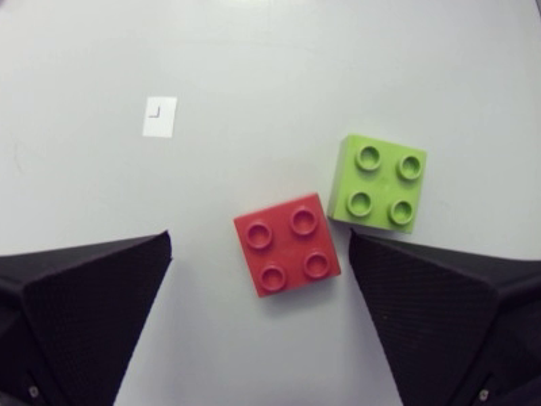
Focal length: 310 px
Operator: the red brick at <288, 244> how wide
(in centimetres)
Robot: 3.1 centimetres
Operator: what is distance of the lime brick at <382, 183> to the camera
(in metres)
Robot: 0.102 metres
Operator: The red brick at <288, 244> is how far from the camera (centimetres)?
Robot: 10.4 centimetres
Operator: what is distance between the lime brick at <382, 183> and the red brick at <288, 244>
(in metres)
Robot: 0.039 metres
